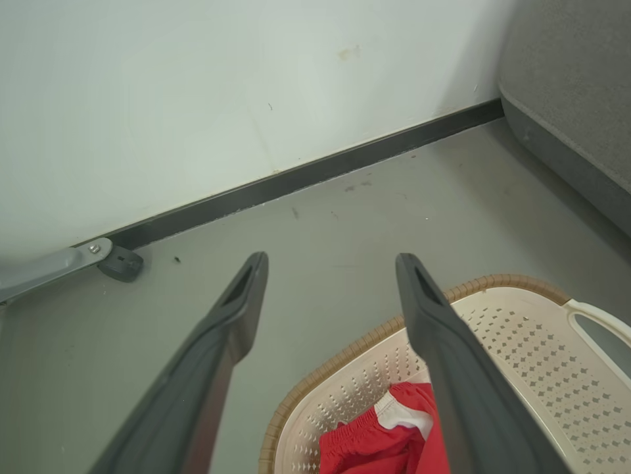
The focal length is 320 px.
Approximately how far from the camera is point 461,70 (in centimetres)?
51.3

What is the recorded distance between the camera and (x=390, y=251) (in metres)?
0.49

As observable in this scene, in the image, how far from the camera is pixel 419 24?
43.6cm

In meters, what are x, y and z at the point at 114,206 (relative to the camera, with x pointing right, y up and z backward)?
(-0.304, 0.046, -0.493)

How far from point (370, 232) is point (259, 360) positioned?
0.830 ft

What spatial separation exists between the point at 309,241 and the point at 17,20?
411mm

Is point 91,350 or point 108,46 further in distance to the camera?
point 91,350

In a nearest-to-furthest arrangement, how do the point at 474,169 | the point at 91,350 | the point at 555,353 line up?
the point at 555,353
the point at 91,350
the point at 474,169

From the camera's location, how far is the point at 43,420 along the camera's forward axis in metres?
0.41

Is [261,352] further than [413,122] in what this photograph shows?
No

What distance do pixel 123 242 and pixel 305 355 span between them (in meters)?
0.36

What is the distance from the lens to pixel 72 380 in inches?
17.15

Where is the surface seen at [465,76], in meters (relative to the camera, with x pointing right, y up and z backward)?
(0.251, 0.269, -0.524)

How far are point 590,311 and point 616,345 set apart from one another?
22.1 centimetres

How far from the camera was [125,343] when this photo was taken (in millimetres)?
458

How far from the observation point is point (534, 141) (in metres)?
0.47

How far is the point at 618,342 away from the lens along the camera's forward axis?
1.225 feet

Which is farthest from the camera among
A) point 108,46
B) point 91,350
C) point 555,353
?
point 91,350

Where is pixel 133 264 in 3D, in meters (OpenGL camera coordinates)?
(-0.278, -0.042, -0.497)

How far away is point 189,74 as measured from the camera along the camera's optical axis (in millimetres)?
396

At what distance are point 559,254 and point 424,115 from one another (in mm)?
315

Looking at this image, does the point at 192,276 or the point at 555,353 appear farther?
the point at 192,276

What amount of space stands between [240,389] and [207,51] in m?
0.41
